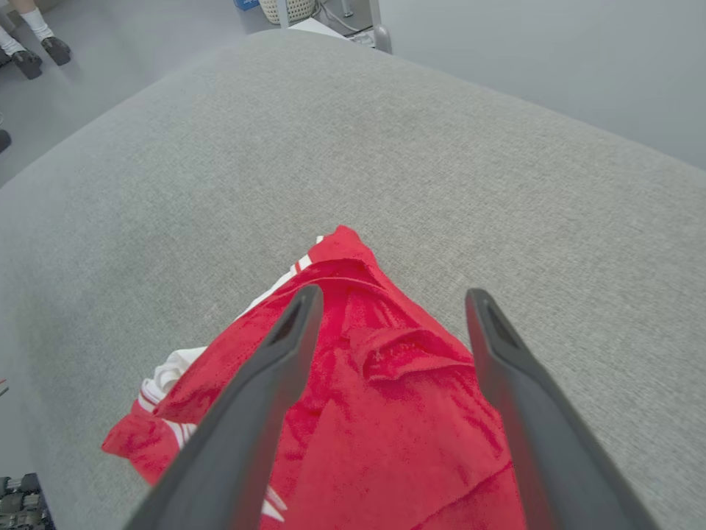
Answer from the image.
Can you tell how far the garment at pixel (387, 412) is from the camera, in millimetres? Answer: 171 millimetres
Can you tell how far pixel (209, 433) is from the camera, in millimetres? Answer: 67 millimetres
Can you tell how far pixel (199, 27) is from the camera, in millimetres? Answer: 1643 millimetres
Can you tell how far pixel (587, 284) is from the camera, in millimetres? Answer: 211 millimetres
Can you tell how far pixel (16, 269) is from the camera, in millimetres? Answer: 363 millimetres
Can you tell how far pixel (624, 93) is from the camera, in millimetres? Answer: 431 millimetres
